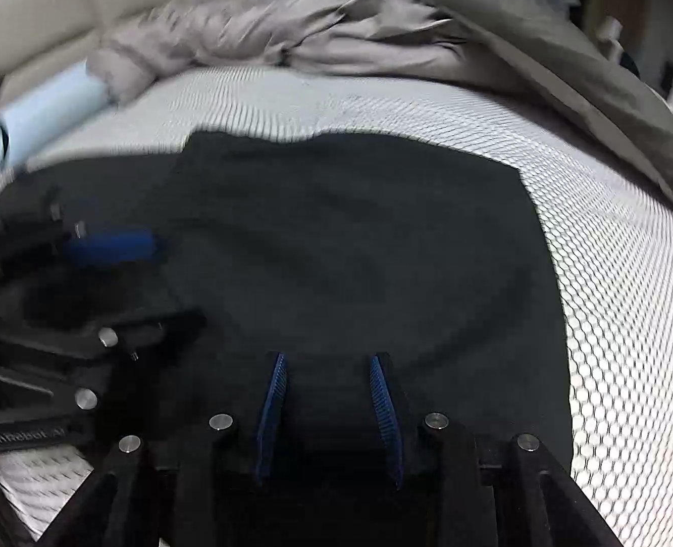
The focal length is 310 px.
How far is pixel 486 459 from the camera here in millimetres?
61

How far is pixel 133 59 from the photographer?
0.48 meters

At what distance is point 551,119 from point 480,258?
0.53 meters

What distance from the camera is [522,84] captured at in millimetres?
447

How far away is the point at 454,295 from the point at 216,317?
11.3 centimetres

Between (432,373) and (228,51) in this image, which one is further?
(228,51)

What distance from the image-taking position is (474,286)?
143 millimetres

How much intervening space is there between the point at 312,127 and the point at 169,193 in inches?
8.08

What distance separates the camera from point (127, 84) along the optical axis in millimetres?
489

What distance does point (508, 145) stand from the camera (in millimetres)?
329

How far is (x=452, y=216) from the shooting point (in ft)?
0.57

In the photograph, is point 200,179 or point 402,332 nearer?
point 402,332

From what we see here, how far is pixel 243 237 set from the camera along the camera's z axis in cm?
15.5

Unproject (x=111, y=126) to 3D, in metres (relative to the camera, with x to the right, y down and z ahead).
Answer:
(-0.415, -0.280, 0.405)

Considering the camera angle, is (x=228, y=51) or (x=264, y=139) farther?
(x=228, y=51)

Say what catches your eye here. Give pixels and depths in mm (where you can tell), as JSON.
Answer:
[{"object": "pants", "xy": [353, 243], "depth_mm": 156}, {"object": "light blue roll", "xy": [45, 111]}]

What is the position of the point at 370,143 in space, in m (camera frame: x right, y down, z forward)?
(0.026, -0.095, 0.210)

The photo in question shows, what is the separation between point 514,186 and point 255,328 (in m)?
0.21
